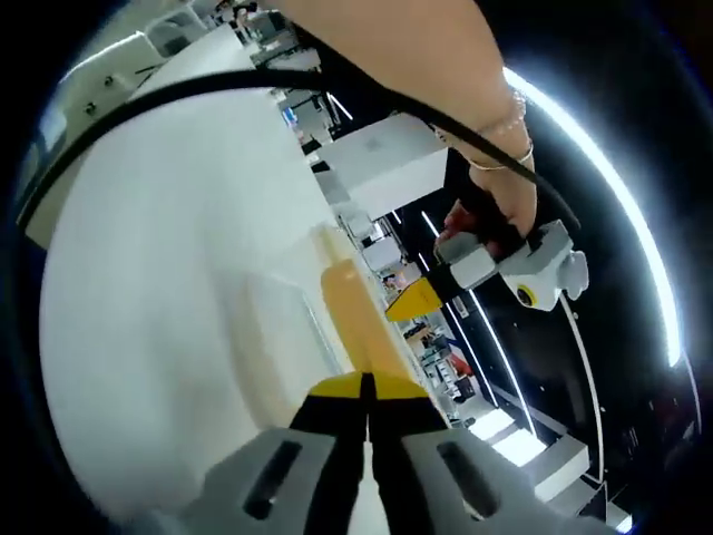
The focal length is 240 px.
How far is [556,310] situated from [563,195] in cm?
165.0

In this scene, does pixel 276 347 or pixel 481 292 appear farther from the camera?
pixel 481 292

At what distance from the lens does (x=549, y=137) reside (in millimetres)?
1470

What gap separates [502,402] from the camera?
4.598 metres

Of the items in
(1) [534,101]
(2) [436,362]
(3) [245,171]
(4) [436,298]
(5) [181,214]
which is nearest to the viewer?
(5) [181,214]

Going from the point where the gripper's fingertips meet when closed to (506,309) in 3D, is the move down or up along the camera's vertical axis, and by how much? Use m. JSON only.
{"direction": "down", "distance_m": 0.644}

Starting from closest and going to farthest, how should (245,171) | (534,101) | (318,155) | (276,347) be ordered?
(276,347) < (245,171) < (534,101) < (318,155)

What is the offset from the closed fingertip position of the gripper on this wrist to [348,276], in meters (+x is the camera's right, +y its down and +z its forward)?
(-0.026, -0.051, 0.025)

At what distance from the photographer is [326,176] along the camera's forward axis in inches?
77.14

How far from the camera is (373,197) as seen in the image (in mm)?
3362

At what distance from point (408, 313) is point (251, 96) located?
0.732 metres

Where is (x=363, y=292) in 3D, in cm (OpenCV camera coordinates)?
(-0.4, 1.4, 15.2)

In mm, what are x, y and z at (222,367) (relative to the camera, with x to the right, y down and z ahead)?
(-72, 47, 91)

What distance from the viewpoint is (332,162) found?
125.25 inches

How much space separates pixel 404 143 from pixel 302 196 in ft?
10.230

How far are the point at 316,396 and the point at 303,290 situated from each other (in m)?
0.199

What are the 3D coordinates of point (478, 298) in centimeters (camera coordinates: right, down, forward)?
(226.4, 57.0, 452.5)

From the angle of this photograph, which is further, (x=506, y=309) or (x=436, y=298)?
(x=506, y=309)

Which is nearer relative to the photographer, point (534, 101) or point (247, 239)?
point (247, 239)

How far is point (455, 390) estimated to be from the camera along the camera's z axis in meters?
4.635

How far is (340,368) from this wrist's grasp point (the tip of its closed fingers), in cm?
14.0

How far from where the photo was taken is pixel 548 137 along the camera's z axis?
4.865ft

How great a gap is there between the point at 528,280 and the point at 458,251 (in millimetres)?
66

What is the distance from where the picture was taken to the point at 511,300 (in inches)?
137.61

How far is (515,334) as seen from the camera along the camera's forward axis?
3.696 m

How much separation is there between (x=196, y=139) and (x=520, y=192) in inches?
11.05

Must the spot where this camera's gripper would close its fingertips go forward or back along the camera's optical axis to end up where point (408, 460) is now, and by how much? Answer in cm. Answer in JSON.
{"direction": "back", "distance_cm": 8.3}
